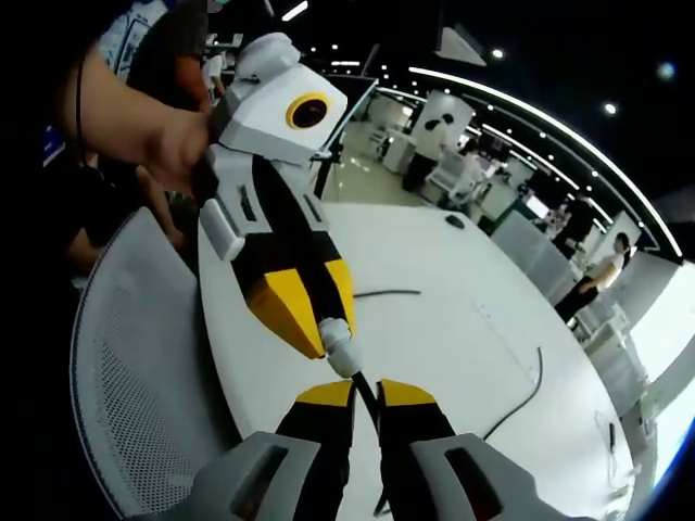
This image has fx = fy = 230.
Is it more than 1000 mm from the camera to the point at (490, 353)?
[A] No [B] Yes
[A] No
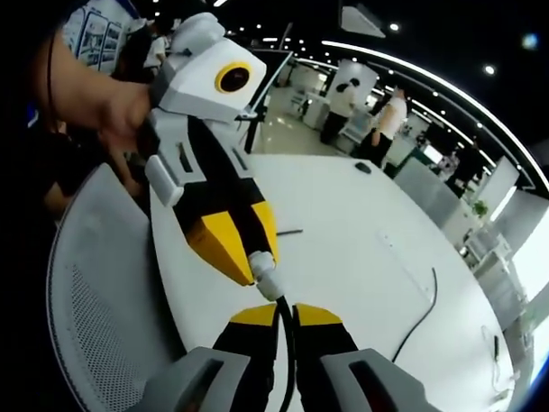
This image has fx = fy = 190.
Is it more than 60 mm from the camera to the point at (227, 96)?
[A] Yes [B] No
[A] Yes
